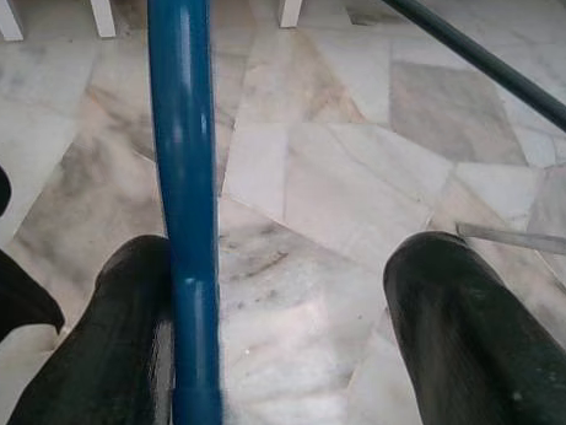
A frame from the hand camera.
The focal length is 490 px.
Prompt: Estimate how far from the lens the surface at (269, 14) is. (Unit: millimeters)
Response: 1122

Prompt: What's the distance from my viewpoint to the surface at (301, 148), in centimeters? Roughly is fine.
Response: 97

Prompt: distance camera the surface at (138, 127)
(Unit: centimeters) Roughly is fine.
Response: 93

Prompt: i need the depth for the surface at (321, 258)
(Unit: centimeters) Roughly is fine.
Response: 87

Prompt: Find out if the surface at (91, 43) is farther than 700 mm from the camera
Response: yep

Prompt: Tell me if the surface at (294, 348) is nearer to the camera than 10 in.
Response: nope

